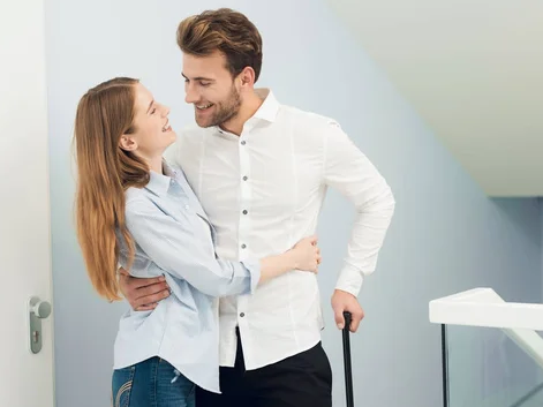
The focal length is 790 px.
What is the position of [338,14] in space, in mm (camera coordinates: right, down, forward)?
(261, -737, 3051)

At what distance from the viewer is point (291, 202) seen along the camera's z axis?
5.90 ft

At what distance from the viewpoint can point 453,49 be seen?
3.15 metres

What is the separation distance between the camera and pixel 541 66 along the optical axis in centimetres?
319

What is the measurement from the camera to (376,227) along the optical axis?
75.2 inches

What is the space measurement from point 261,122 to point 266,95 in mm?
85

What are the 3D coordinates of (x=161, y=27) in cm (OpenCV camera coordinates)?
(-31, -51, 225)

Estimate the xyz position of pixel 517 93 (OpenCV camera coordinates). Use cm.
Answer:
(107, -48, 341)

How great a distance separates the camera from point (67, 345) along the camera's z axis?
197 centimetres

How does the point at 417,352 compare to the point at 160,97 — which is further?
the point at 417,352

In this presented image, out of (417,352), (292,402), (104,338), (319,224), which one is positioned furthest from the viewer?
(417,352)

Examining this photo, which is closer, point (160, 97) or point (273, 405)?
point (273, 405)

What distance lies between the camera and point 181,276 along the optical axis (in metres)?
1.58

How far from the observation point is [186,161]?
1850 millimetres

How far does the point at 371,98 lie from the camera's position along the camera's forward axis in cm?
327

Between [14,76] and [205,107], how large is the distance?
44 centimetres

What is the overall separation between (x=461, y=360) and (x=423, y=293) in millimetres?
2030

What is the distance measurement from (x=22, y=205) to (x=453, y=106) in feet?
7.55

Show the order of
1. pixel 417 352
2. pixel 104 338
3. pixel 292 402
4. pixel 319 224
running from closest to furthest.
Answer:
1. pixel 292 402
2. pixel 104 338
3. pixel 319 224
4. pixel 417 352

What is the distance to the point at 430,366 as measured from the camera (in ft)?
12.6

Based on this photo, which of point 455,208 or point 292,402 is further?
point 455,208

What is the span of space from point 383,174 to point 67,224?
170 cm

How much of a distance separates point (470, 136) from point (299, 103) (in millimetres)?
1346
